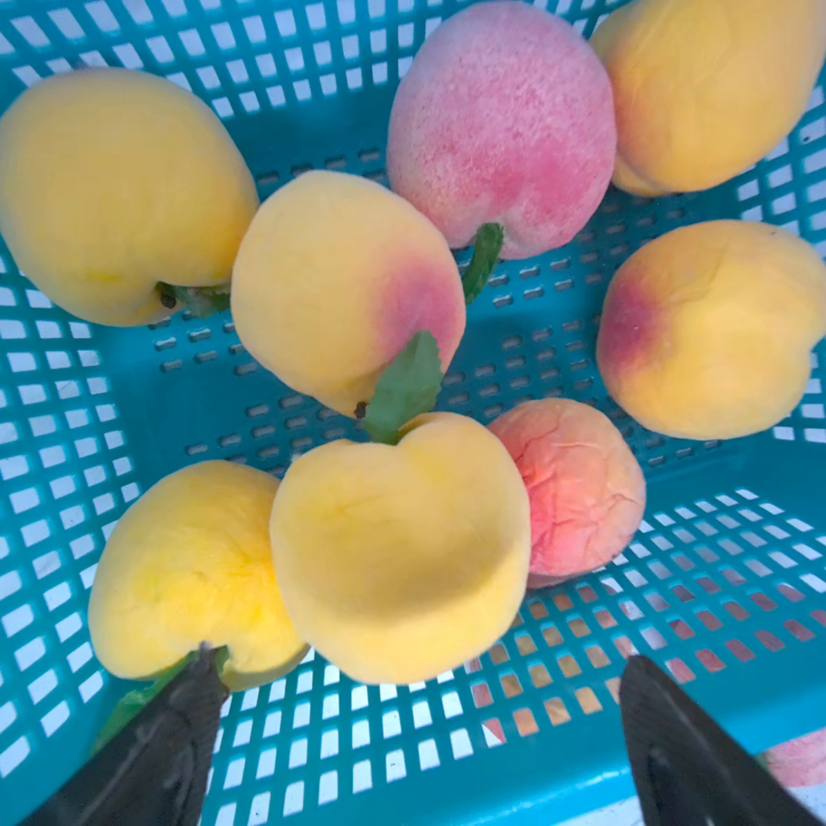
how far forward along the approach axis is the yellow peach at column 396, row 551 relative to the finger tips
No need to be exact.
I'd say 0.02 m.
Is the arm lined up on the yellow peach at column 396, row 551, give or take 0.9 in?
yes
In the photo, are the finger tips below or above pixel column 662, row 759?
The finger tips appear above pixel column 662, row 759 in the photo.
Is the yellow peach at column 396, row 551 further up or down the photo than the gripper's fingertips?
The yellow peach at column 396, row 551 is further up in the photo.
